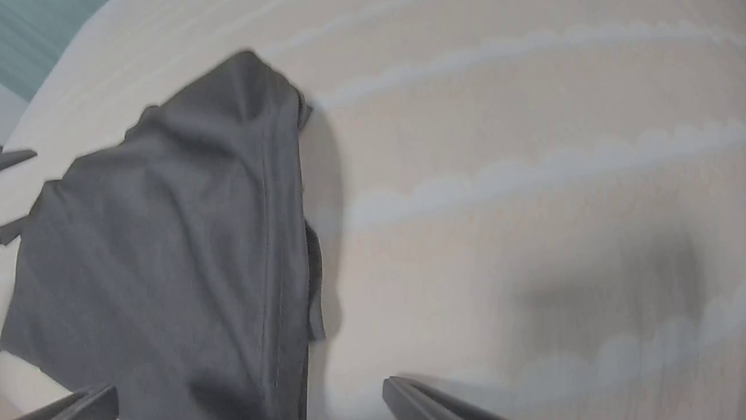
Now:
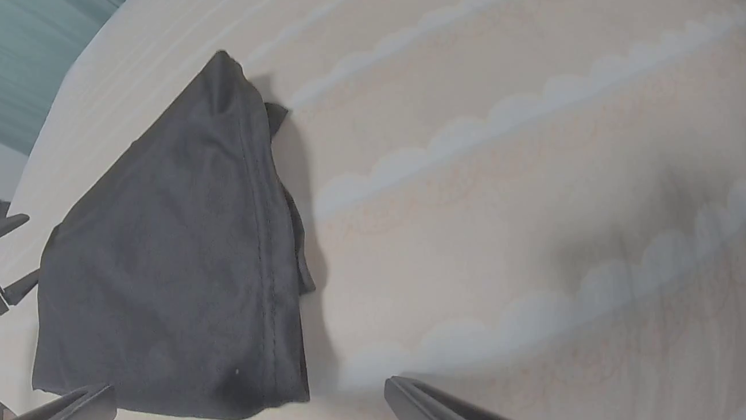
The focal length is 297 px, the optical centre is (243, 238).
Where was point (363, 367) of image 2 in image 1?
[370, 399]
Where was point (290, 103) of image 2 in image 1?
[329, 99]
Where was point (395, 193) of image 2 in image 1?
[434, 221]
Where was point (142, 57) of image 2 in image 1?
[168, 20]
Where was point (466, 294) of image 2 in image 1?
[490, 342]
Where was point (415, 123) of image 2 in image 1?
[465, 150]
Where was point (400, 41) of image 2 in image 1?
[459, 60]
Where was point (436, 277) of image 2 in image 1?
[463, 318]
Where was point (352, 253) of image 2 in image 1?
[377, 275]
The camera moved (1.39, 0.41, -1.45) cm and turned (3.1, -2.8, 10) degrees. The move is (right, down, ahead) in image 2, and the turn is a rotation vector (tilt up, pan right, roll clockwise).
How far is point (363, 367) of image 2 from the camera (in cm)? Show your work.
In image 1: (370, 399)
Lens distortion: too large to triangulate
Depth by eye: about 10.1 cm
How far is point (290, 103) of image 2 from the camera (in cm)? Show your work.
In image 1: (329, 99)
Lens distortion: too large to triangulate
Depth by eye: about 17.0 cm
